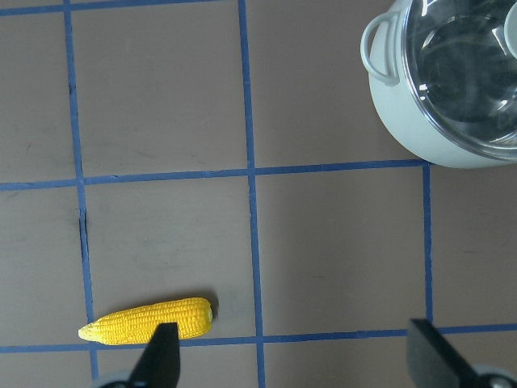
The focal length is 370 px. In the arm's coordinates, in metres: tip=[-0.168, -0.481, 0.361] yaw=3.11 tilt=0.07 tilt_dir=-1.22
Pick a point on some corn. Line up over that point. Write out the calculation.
Corn: pixel (132, 326)
Where the gripper would land: (276, 225)
Gap right in the picture ≈ -0.191 m
Gap up in the picture ≈ -0.126 m
Picture right, in the arm's axes = (cos(yaw), sin(yaw)) = (cos(3.11), sin(3.11)) = (-1.000, 0.032)
Picture up, in the arm's axes = (-sin(yaw), cos(yaw)) = (-0.032, -1.000)
Move = gap right × picture right + gap up × picture up = -0.191 × (-1.000, 0.032) + (-0.126) × (-0.032, -1.000) = (0.195, 0.120) m
Goal = tip + move = (-0.168, -0.481) + (0.195, 0.120) = (0.027, -0.361) m
Distance to move = √(0.195² + 0.120²) = 0.229 m
Already lined up (within 0.02 m)? 0.229 ≥ 0.02, so no
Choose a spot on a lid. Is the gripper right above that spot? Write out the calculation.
Lid: pixel (458, 42)
Where the gripper would land: (276, 225)
Gap right in the picture ≈ 0.225 m
Gap up in the picture ≈ 0.231 m
Picture right, in the arm's axes = (cos(yaw), sin(yaw)) = (cos(3.11), sin(3.11)) = (-1.000, 0.032)
Picture up, in the arm's axes = (-sin(yaw), cos(yaw)) = (-0.032, -1.000)
Move = gap right × picture right + gap up × picture up = 0.225 × (-1.000, 0.032) + 0.231 × (-0.032, -1.000) = (-0.232, -0.224) m
Goal = tip + move = (-0.168, -0.481) + (-0.232, -0.224) = (-0.400, -0.705) m
Distance to move = √((-0.232)² + (-0.224)²) = 0.322 m
Lined up (within 0.02 m)? 0.322 ≥ 0.02, so no
